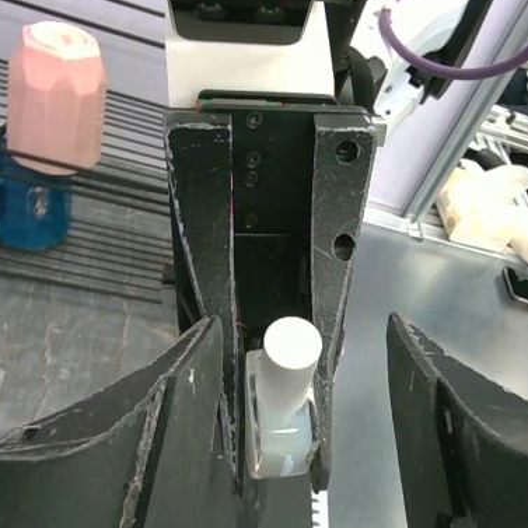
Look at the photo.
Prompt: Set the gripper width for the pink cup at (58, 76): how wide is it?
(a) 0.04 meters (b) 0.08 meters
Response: (b)

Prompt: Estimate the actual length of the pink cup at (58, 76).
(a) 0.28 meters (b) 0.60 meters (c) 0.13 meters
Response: (c)

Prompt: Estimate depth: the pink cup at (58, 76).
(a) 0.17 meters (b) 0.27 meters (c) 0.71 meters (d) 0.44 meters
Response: (d)

